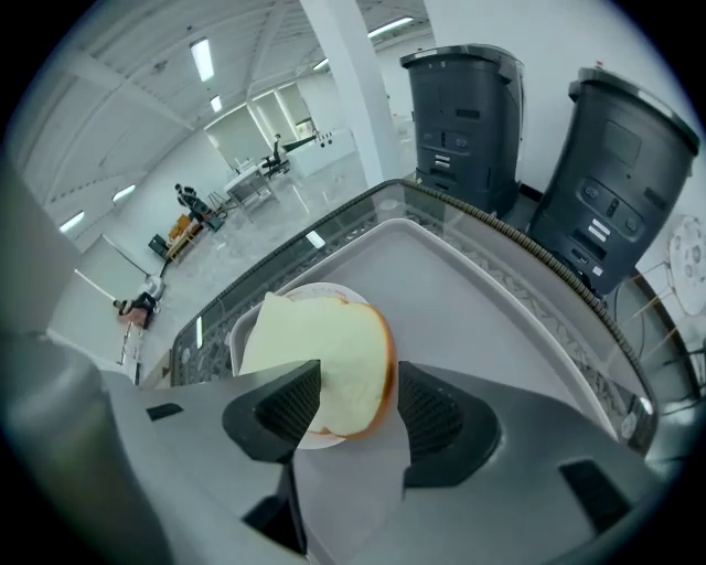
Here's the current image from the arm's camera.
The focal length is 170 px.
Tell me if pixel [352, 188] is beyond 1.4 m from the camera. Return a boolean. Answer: true
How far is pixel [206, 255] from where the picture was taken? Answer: about 2.81 m
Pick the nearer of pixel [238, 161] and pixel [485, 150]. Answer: pixel [485, 150]
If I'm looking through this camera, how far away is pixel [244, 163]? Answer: about 3.97 m
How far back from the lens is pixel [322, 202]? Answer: about 2.34 m
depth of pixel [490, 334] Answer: about 0.26 m
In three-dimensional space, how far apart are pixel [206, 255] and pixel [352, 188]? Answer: about 3.21 m
